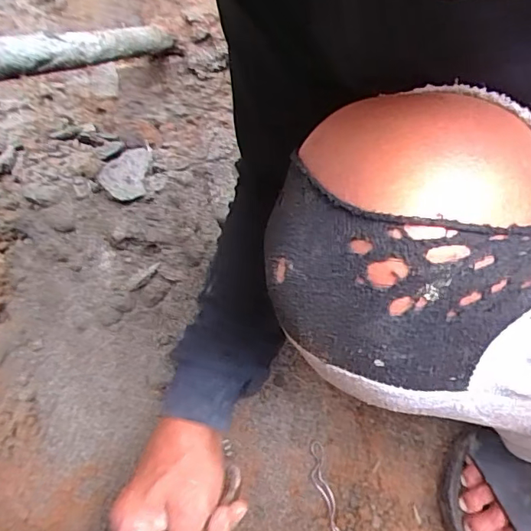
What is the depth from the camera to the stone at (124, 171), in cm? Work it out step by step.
Opposite edges: (97, 174), (147, 174)
Real size across the view ≈ 5.5 cm
Size in pixels = 147 − 97 = 50 px
Focal length ≈ 520 px
Depth = focal length × real size / size in pixels = 520 × 5.5 / 50 = 57.2 cm
